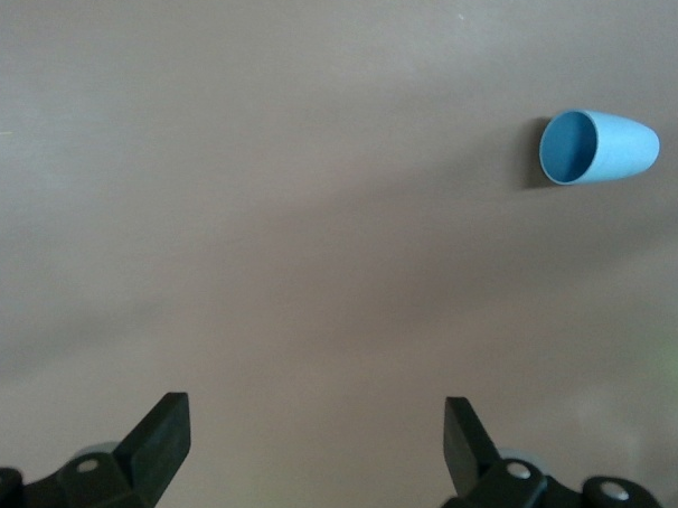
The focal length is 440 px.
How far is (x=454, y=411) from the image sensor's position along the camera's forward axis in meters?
0.138

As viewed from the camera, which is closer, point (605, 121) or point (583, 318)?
point (605, 121)

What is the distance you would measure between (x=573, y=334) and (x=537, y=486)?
1.811ft

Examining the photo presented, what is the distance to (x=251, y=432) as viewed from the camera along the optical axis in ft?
1.666

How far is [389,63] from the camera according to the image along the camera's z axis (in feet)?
1.393

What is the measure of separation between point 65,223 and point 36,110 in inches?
3.89

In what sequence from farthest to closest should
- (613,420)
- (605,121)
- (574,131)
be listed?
(613,420)
(574,131)
(605,121)

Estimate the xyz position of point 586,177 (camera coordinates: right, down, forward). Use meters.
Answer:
(0.252, -0.078, 0.436)

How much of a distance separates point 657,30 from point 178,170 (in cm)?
54.2

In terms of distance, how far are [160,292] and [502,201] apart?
0.386 meters

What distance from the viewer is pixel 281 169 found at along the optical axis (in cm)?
43.1

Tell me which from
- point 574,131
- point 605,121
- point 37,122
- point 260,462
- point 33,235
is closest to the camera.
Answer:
point 37,122

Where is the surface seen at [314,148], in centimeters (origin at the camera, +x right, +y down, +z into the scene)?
(-2.4, -10.5, 43.2)

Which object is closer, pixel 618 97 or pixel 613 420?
pixel 618 97

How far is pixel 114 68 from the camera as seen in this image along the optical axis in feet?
1.228

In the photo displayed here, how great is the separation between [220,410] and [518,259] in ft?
1.289

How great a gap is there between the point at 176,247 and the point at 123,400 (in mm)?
179

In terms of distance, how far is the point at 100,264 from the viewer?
1.369ft

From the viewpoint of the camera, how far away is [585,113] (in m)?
0.436

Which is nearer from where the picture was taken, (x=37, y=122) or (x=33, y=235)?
(x=37, y=122)

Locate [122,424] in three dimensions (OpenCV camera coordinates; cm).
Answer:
(-23.5, 18.5, 46.9)

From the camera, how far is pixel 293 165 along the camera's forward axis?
432 mm

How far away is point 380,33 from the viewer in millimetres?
415
